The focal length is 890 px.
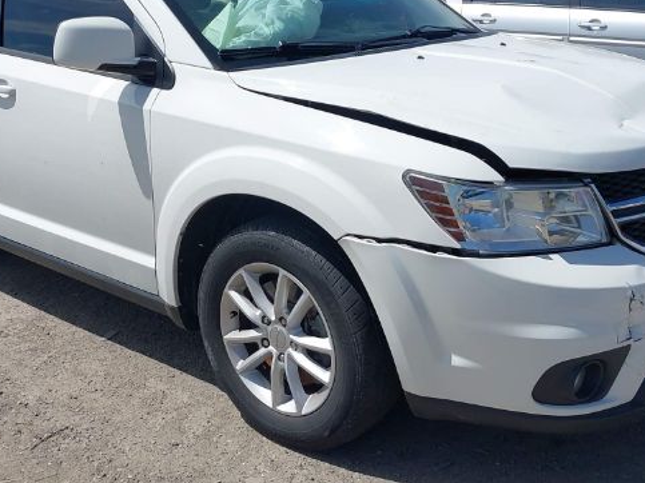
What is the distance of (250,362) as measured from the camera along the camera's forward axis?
10.6 ft

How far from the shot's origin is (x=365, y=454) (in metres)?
3.21

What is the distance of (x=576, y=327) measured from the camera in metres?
2.60

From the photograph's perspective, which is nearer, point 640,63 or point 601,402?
point 601,402

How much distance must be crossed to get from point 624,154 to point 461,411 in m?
0.92

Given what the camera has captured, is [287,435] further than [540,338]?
Yes

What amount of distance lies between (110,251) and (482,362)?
1.65 meters

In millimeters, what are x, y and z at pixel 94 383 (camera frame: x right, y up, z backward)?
(-962, -597, -3736)

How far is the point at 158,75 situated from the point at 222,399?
1312 millimetres

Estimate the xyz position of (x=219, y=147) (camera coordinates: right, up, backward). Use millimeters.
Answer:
(-360, 329, -3079)

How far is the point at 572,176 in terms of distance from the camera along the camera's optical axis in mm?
2682

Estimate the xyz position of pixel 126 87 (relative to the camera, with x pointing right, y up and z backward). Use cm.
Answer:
(-76, 60, -339)

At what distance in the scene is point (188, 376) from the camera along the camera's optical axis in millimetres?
3789

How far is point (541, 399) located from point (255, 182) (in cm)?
112

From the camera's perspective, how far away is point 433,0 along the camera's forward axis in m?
4.38

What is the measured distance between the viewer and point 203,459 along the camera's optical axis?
319cm

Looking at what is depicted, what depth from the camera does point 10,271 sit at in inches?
197

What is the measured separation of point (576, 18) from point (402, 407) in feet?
19.3

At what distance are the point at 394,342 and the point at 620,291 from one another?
67 centimetres

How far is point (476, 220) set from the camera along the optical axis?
8.61ft

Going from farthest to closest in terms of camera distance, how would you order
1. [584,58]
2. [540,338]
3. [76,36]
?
1. [584,58]
2. [76,36]
3. [540,338]

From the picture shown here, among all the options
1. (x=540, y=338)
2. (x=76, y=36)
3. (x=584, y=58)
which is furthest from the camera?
(x=584, y=58)
